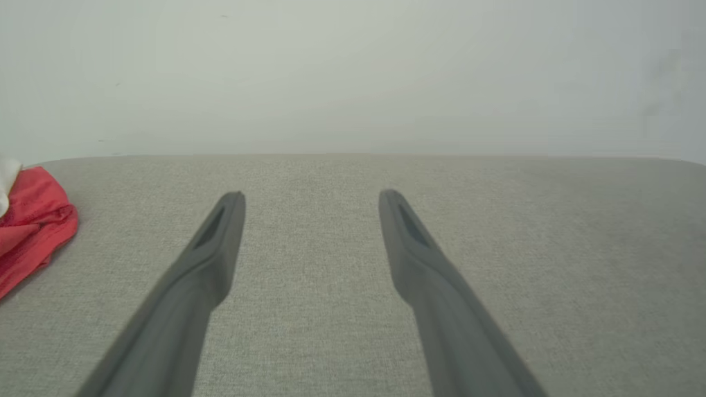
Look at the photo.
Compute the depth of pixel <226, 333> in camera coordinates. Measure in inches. Around 8.9 inches.
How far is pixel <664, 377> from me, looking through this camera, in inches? It's 9.1 inches away.
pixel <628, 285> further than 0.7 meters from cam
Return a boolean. false
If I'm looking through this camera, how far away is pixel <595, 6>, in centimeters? Pixel <595, 6> sits about 58.0 centimeters away.
